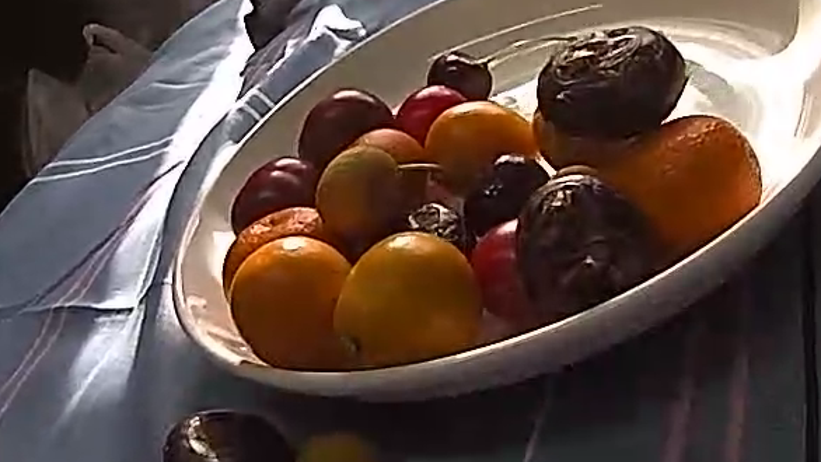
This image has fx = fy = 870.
1. Would pulling the white plate seen at (x=771, y=41) to the right bring it closer to the centre of the photo?
no
2. If the robot turns its camera a little to the right, does the dark wrinkled fruit seen at (x=614, y=79) move toward the middle of the view?
yes
3. Should someone behind the camera, looking the same way, grab the white plate seen at (x=771, y=41) with their left or right hand to avoid reaching across their body?
right
